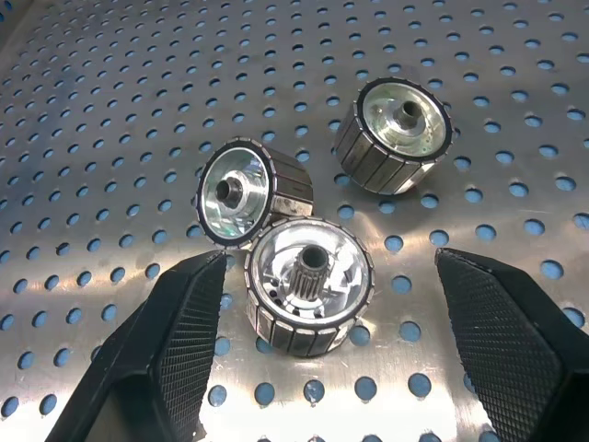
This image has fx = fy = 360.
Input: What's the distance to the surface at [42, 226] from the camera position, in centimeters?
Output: Maybe 17.3 centimeters.
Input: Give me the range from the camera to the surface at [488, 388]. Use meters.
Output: The depth is 0.077 meters.
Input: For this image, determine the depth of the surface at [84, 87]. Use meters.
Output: Somewhere near 0.224 meters.
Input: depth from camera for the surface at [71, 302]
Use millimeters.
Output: Depth: 148 millimeters.
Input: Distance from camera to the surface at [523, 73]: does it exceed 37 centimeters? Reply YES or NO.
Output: NO.
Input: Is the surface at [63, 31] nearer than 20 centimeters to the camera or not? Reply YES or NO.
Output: NO.
